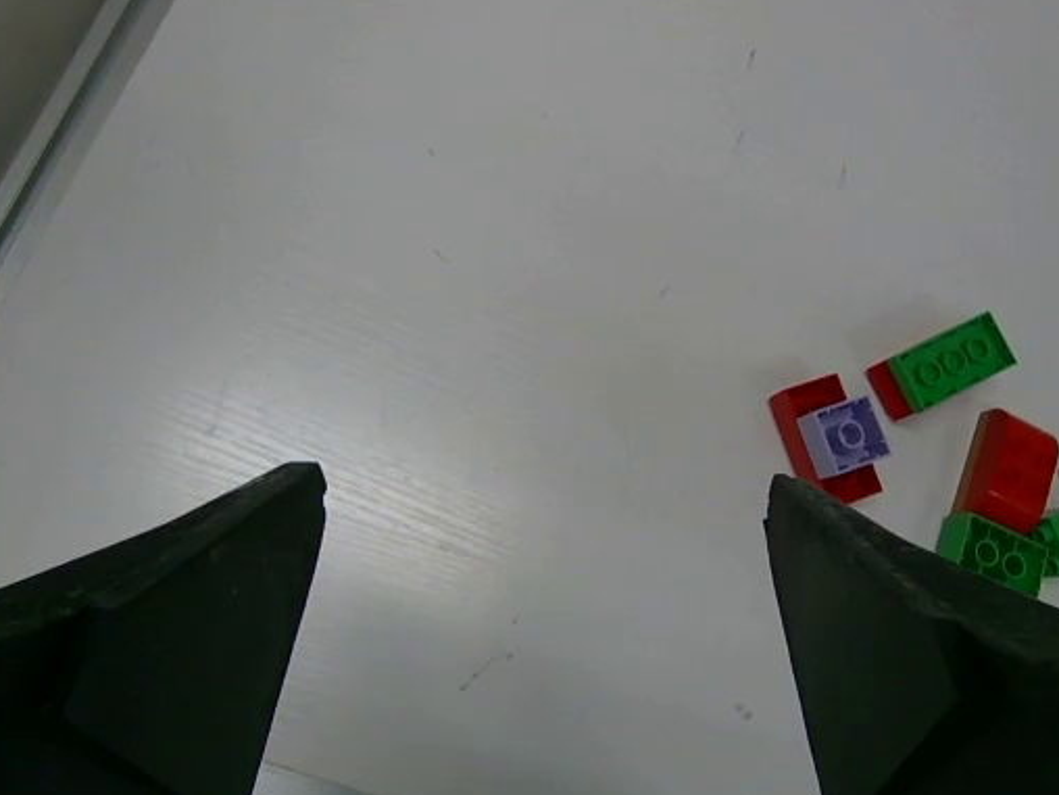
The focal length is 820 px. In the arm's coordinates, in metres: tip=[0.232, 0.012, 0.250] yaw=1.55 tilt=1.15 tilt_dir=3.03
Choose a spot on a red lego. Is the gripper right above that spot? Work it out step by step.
Red lego: at (1005, 483)
Going straight down, the gripper lands at: (457, 563)
Gap right in the image ≈ 0.272 m
Gap up in the image ≈ 0.045 m
Image right, in the arm's axes = (cos(yaw), sin(yaw)) = (cos(1.55), sin(1.55)) = (0.021, 1.000)
Image up, in the arm's axes = (-sin(yaw), cos(yaw)) = (-1.000, 0.021)
Move = gap right · image right + gap up · image up = 0.272 · (0.021, 1.000) + 0.045 · (-1.000, 0.021) = (-0.039, 0.273) m
New position = tip + move = (0.232, 0.012) + (-0.039, 0.273) = (0.193, 0.285) m
Distance to move = √((-0.039)² + 0.273²) = 0.276 m
Lined up (within 0.02 m)? 0.276 ≥ 0.02, so no
